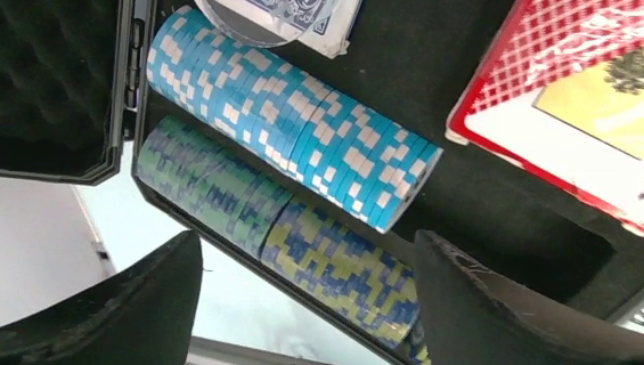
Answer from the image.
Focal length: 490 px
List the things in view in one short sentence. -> There is an open black case with poker chips, a blue-backed card deck, a red and white card pack, a clear round object and two dark gripper fingers.
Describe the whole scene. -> An open black case holds rows of poker chips, with a light blue and white row beside a row of green and of blue and yellow chips. A blue-backed deck of cards with a clear round object over it sits at the top, and a red and white card pack lies on the right. Two dark gripper fingers reach in from the bottom of the view, and a pale surface shows beneath the case.
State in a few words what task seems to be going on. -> Handling poker chips in a case.
Report the depth value at the red card deck at (624,79). I need it in inches. -> 4.9 inches
Camera distance of the point at (48,297), in inches? -> 17.3 inches
Which has the larger distance to the camera, the point at (8,138) or the point at (450,281)? -> The point at (8,138)
